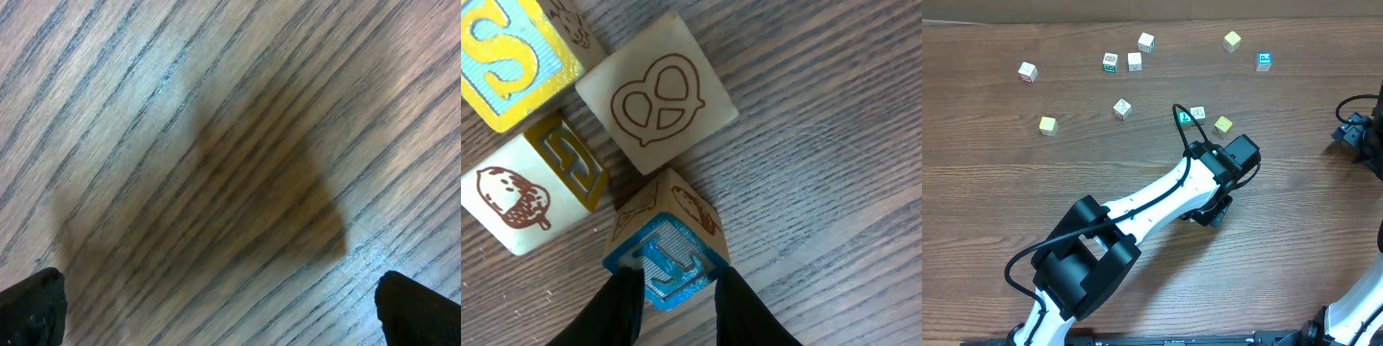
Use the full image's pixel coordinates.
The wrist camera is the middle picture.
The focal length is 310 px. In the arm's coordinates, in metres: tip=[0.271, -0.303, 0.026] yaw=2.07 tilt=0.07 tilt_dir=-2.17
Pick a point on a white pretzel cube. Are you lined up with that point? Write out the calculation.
White pretzel cube: at (659, 106)
Where the gripper would land: (666, 281)
Gap right in the picture ~ -0.002 m
Gap up in the picture ~ 0.053 m
Picture right, in the arm's axes = (cos(yaw), sin(yaw)) = (cos(2.07), sin(2.07)) = (-0.479, 0.878)
Picture up, in the arm's axes = (-sin(yaw), cos(yaw)) = (-0.878, -0.479)
Move = gap right * picture right + gap up * picture up = -0.002 * (-0.479, 0.878) + 0.053 * (-0.878, -0.479) = (-0.046, -0.027) m
New position = tip + move = (0.271, -0.303) + (-0.046, -0.027) = (0.225, -0.330) m
Length of the move = sqrt((-0.046)**2 + (-0.027)**2) = 0.053 m
Lined up (within 0.02 m)? 0.053 >= 0.02, so no
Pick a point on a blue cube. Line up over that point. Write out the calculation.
Blue cube: at (667, 255)
Where the gripper would land: (666, 281)
Gap right in the picture ~ 0.001 m
Gap up in the picture ~ 0.010 m
Picture right, in the arm's axes = (cos(yaw), sin(yaw)) = (cos(2.07), sin(2.07)) = (-0.479, 0.878)
Picture up, in the arm's axes = (-sin(yaw), cos(yaw)) = (-0.878, -0.479)
Move = gap right * picture right + gap up * picture up = 0.001 * (-0.479, 0.878) + 0.010 * (-0.878, -0.479) = (-0.009, -0.004) m
New position = tip + move = (0.271, -0.303) + (-0.009, -0.004) = (0.262, -0.307) m
Length of the move = sqrt((-0.009)**2 + (-0.004)**2) = 0.010 m
Already lined up (within 0.02 m)? 0.010 < 0.02, so yes
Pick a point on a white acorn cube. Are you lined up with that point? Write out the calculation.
White acorn cube: at (513, 196)
Where the gripper would land: (666, 281)
Gap right in the picture ~ -0.043 m
Gap up in the picture ~ 0.027 m
Picture right, in the arm's axes = (cos(yaw), sin(yaw)) = (cos(2.07), sin(2.07)) = (-0.479, 0.878)
Picture up, in the arm's axes = (-sin(yaw), cos(yaw)) = (-0.878, -0.479)
Move = gap right * picture right + gap up * picture up = -0.043 * (-0.479, 0.878) + 0.027 * (-0.878, -0.479) = (-0.003, -0.051) m
New position = tip + move = (0.271, -0.303) + (-0.003, -0.051) = (0.268, -0.354) m
Length of the move = sqrt((-0.003)**2 + (-0.051)**2) = 0.051 m
Lined up (within 0.02 m)? 0.051 >= 0.02, so no
